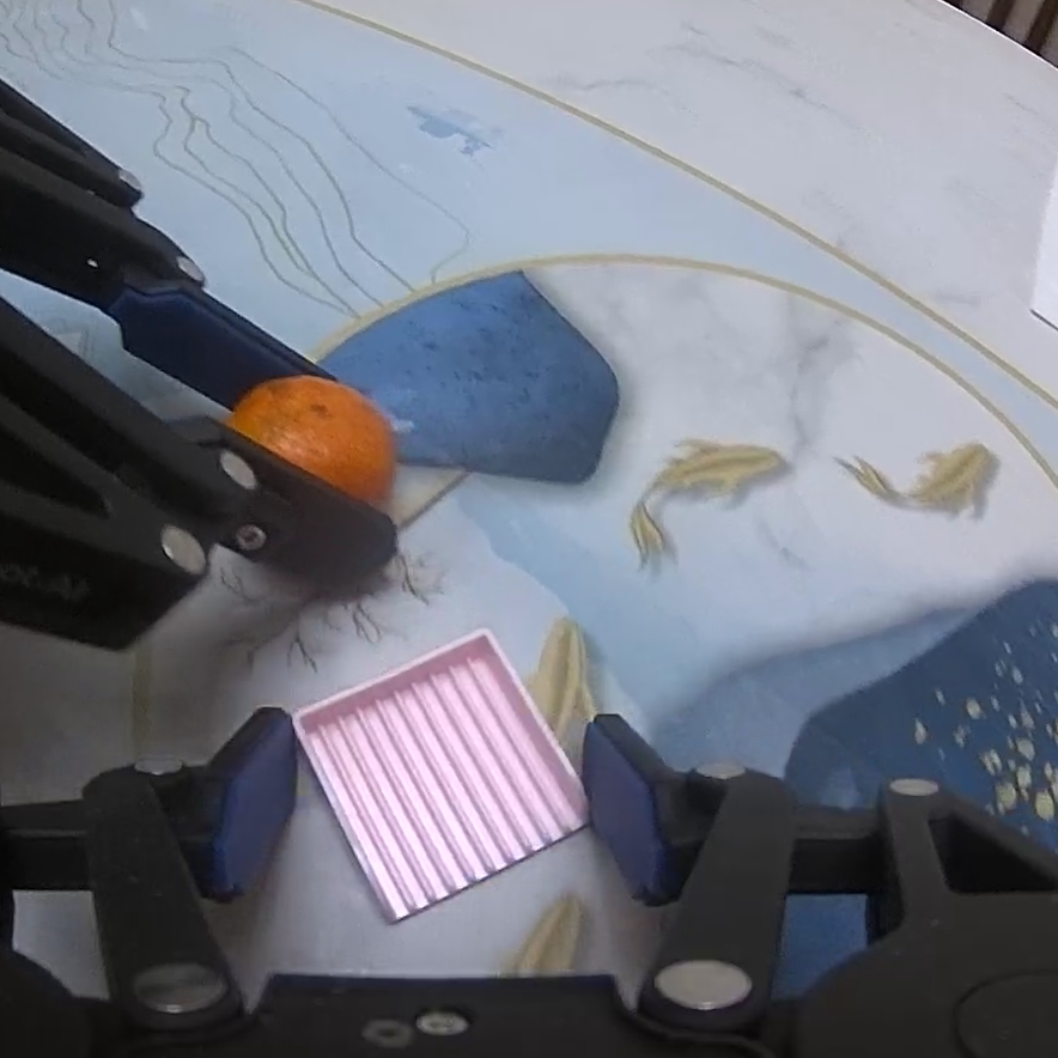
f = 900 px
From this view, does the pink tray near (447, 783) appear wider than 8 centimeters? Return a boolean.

False

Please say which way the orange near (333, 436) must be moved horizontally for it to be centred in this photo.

Right

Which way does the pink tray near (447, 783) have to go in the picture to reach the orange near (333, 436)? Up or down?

Up

